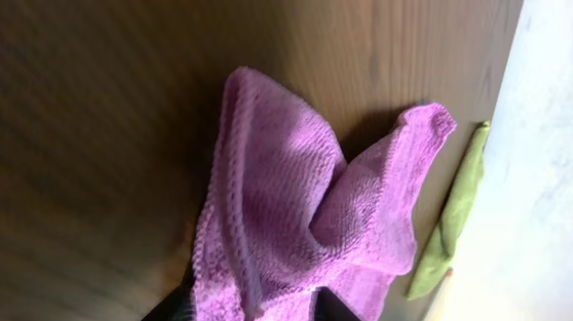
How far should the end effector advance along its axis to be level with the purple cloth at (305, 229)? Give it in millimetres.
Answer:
Estimated 20mm.
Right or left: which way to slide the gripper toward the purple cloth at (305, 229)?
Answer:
Right, no doubt.
